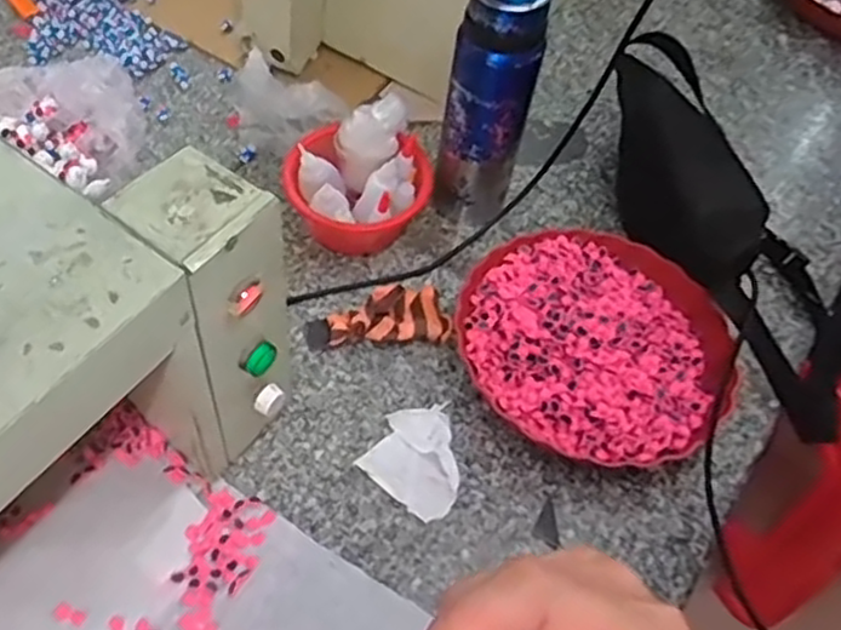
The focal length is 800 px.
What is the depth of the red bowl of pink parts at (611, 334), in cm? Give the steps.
Edge pixels: (457, 347), (733, 347)
Actual size ≈ 25.8 cm
Size in the image = 733 − 457 = 276 px
Depth = focal length × actual size / size in the image = 800 × 25.8 / 276 = 74.8 cm
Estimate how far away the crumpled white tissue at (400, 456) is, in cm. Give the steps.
Edge pixels: (422, 408), (422, 522)
Actual size ≈ 10.1 cm
Size in the image = 522 − 408 = 114 px
Depth = focal length × actual size / size in the image = 800 × 10.1 / 114 = 70.9 cm
